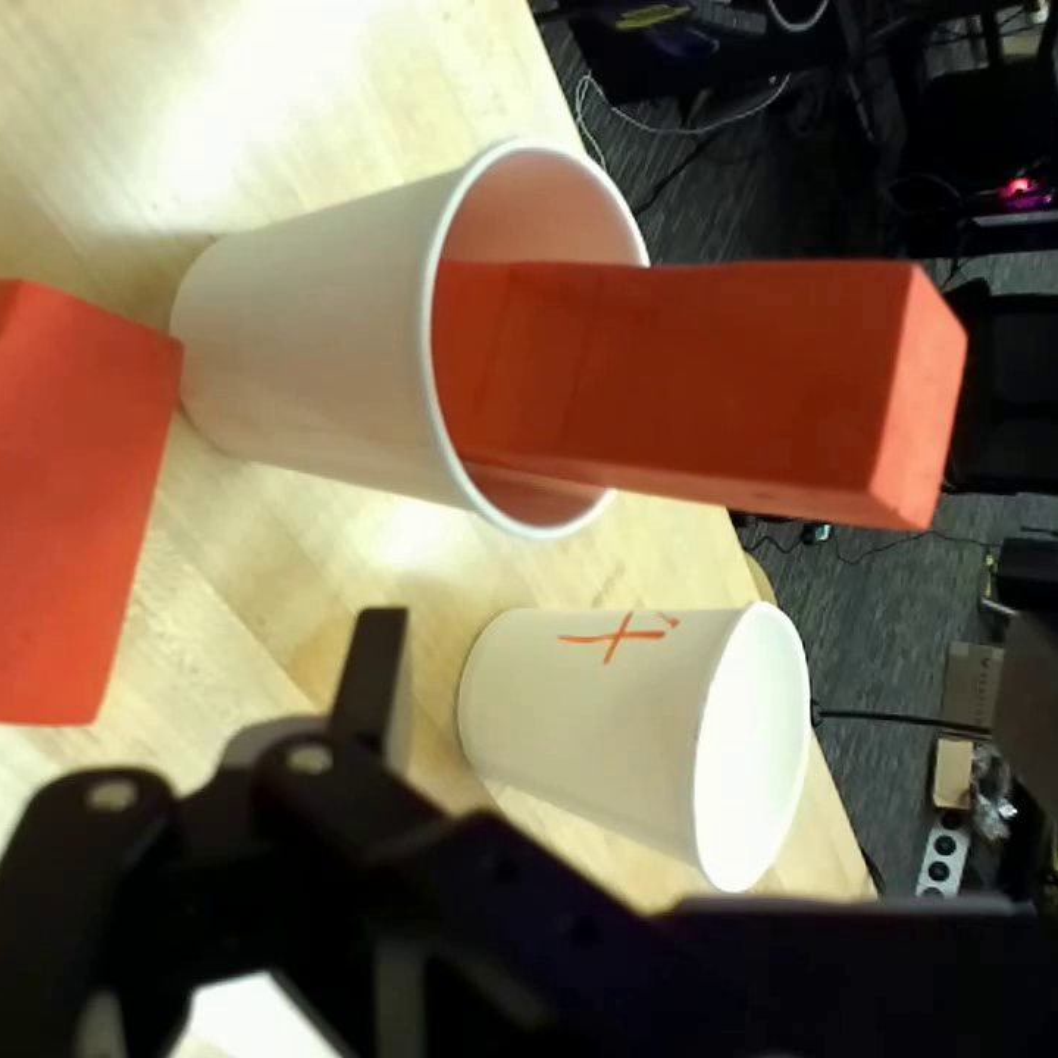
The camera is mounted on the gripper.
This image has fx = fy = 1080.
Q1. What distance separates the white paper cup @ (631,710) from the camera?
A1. 30.0 centimetres

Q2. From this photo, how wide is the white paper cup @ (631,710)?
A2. 6.7 centimetres

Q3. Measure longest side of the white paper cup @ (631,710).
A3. 10.9 centimetres

